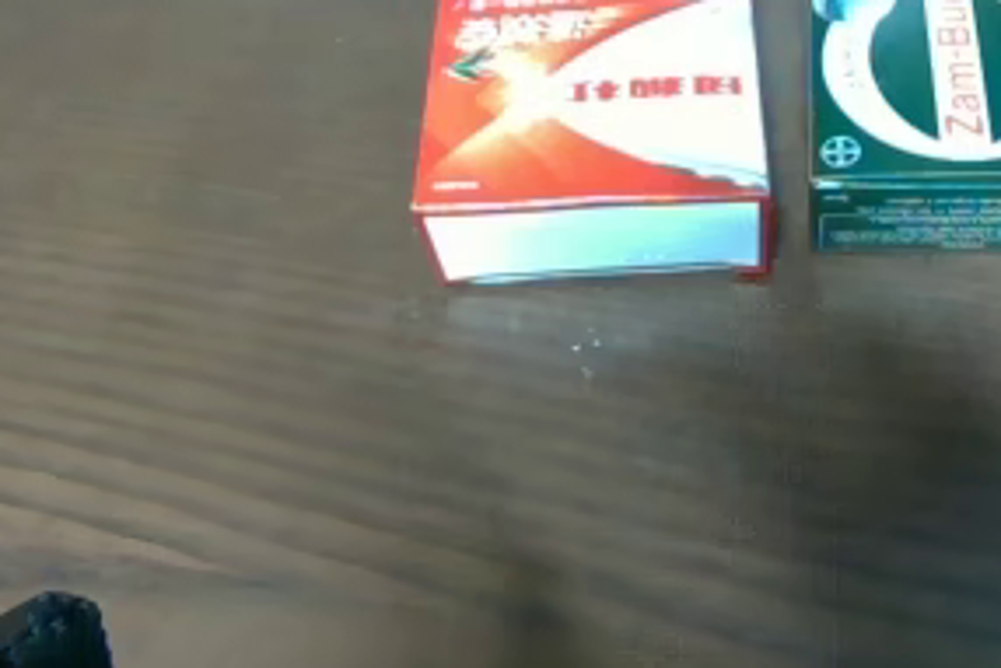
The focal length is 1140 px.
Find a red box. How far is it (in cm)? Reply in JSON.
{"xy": [596, 173], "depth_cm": 22.6}
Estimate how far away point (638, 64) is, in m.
0.241
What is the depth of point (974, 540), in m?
0.205
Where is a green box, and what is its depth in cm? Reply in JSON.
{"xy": [971, 134], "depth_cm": 22.6}
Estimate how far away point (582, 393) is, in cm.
23.0
